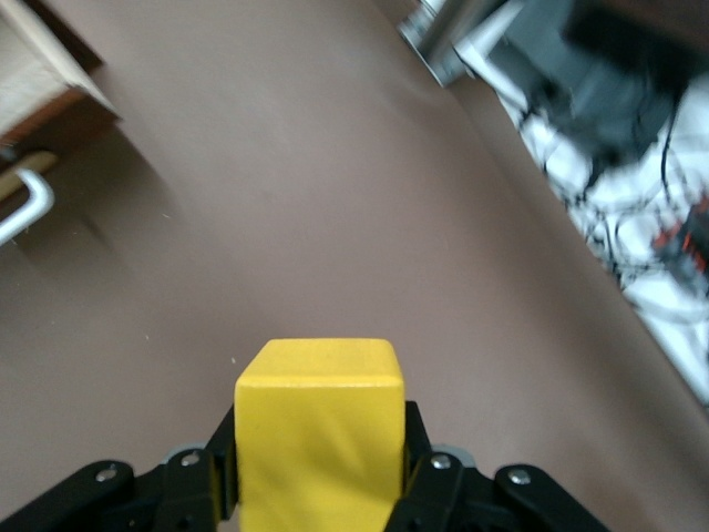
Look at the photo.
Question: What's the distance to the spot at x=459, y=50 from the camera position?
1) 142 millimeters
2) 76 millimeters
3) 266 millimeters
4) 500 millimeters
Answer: 4) 500 millimeters

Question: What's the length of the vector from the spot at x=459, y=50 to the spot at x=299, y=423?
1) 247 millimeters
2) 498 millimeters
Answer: 2) 498 millimeters

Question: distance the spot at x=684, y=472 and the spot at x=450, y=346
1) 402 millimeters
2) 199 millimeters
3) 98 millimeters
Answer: 1) 402 millimeters

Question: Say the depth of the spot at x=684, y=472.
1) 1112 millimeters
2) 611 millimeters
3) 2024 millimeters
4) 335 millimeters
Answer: 2) 611 millimeters

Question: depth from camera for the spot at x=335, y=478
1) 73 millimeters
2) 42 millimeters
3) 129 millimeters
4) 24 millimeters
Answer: 3) 129 millimeters

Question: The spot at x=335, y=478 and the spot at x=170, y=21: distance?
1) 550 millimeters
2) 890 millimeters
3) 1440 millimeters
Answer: 1) 550 millimeters

